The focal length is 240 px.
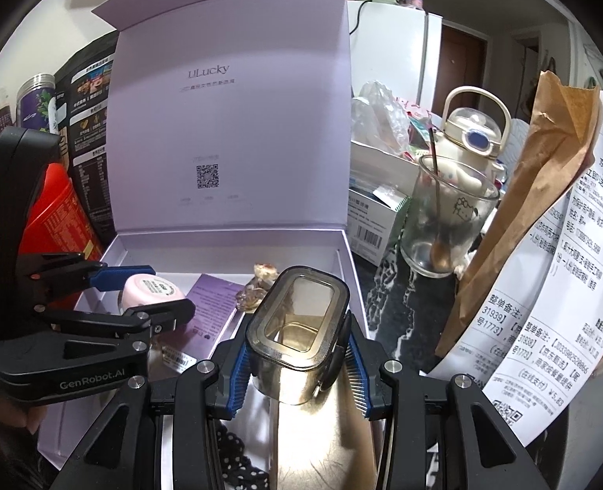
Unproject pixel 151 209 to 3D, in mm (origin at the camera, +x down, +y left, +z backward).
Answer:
(-33, 133, -184)

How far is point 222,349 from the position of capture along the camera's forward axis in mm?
85

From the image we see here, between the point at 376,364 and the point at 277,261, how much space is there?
14.9 centimetres

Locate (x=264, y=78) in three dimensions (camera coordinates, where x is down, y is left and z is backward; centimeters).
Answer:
(-12.6, 2.7, -15.0)

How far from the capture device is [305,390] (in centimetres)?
8.3

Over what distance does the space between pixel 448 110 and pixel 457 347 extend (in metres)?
0.288

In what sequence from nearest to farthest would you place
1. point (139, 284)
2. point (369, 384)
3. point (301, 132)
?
point (369, 384) → point (139, 284) → point (301, 132)

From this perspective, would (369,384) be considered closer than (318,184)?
Yes

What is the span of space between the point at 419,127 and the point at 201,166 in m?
0.507

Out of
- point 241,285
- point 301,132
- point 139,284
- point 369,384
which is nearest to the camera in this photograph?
point 369,384

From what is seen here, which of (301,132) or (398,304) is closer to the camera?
(301,132)

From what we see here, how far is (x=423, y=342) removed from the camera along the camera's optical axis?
0.585 feet

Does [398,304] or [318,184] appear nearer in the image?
[318,184]

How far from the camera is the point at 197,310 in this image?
0.583 feet

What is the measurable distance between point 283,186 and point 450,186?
13.7 cm

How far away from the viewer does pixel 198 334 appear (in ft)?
0.531

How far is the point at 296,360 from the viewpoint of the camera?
77 mm

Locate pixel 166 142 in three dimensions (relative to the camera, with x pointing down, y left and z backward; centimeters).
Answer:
(-8.5, 11.0, -16.4)

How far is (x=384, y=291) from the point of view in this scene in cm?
22.1

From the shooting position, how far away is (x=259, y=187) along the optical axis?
181mm

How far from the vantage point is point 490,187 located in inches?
8.05

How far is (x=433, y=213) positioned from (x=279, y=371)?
0.196m

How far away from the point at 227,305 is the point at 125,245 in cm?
12.9
